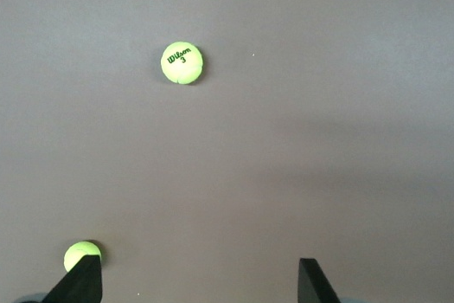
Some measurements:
Question: Is the width of the tennis ball near column 181, row 60 above 100 mm?
Answer: Nope

Question: How far into the scene is the tennis ball near column 181, row 60, counting from the camera in mm?
Answer: 540 mm.

